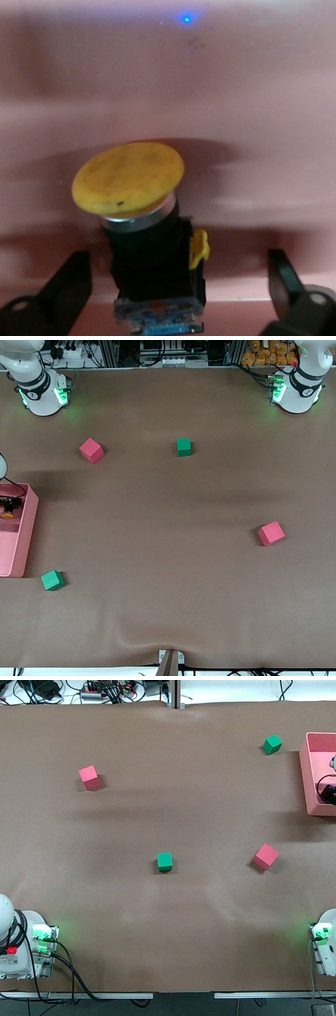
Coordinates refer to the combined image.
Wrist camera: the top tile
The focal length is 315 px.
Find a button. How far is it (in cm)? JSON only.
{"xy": [130, 178], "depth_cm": 11.3}
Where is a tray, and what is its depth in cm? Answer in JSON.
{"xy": [303, 109], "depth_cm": 12.1}
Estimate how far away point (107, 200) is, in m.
0.108
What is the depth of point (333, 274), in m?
0.154
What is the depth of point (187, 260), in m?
0.128
